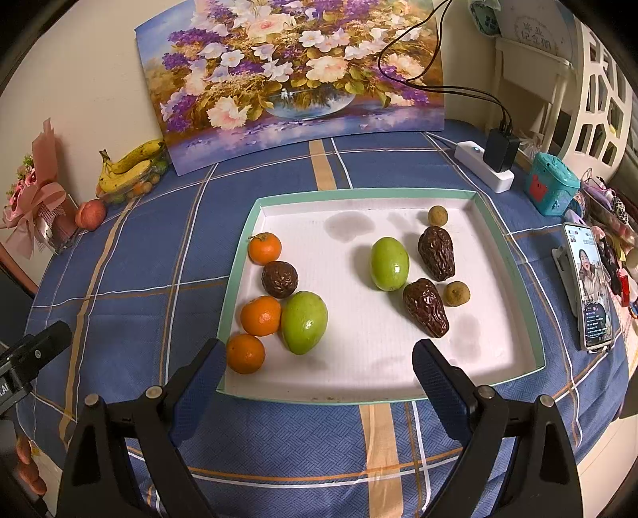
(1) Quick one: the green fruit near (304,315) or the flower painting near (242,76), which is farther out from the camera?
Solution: flower painting
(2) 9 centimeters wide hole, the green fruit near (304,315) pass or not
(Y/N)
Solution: Y
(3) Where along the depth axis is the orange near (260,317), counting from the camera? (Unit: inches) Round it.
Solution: 8
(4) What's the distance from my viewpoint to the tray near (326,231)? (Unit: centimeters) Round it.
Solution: 28
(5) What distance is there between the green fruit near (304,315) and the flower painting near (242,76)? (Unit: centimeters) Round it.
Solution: 43
